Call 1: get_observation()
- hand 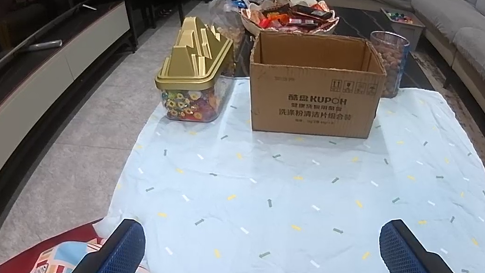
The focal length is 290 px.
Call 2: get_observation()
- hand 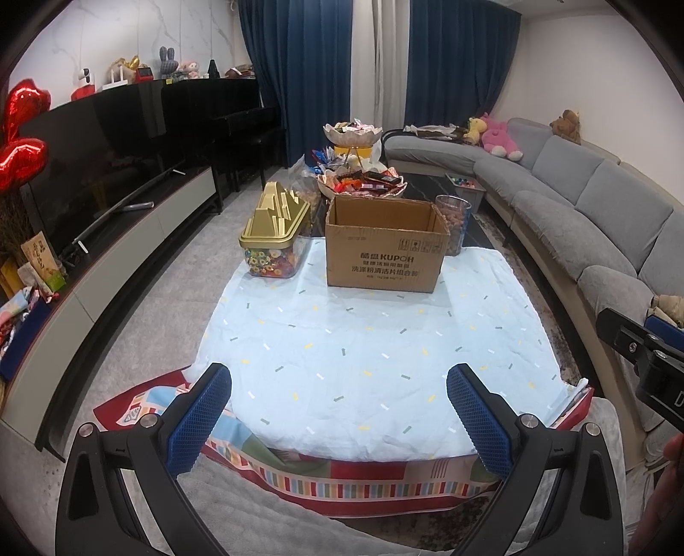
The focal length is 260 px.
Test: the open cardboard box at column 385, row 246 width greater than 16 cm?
Yes.
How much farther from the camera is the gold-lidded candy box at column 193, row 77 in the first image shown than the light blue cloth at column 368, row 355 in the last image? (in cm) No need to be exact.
9 cm.
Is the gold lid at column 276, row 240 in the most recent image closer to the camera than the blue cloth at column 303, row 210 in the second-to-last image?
No.
